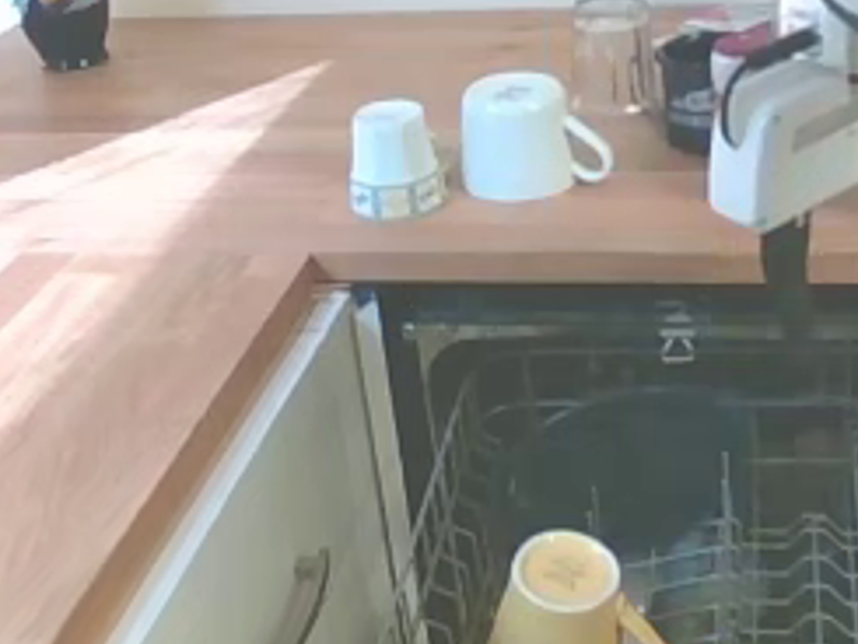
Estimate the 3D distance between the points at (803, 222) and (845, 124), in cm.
5.9
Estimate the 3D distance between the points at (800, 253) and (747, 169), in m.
0.083
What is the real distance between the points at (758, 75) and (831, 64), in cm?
4.3
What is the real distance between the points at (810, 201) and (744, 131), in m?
0.077
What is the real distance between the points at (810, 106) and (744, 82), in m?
0.043
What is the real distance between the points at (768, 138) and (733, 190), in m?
0.035
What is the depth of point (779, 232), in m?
0.773
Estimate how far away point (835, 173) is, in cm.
76.3
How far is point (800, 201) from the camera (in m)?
0.750
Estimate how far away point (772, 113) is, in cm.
71.2
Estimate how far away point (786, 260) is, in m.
0.781
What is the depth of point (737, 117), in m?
0.717
